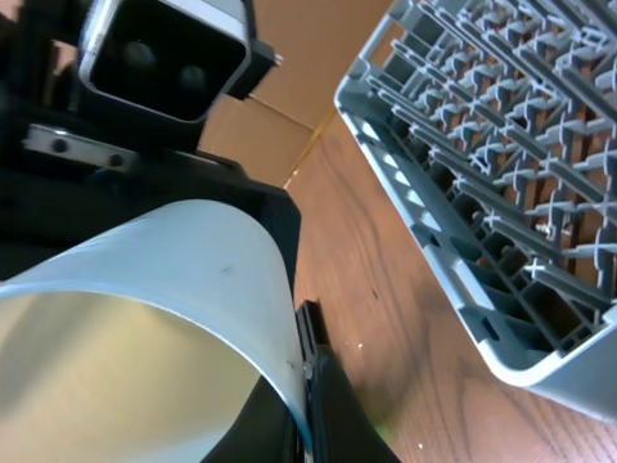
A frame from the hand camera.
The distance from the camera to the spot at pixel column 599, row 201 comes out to 0.304m.
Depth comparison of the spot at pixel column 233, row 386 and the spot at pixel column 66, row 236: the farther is the spot at pixel column 66, row 236.
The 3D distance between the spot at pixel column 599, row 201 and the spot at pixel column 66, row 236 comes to 0.338m.
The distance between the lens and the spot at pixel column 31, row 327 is 0.100m.
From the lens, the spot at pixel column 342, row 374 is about 0.082m away.
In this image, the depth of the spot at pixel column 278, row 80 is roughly 0.783m.
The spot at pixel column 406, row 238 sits 0.521m from the camera.
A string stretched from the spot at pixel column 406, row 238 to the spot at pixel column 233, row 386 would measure 0.421m.
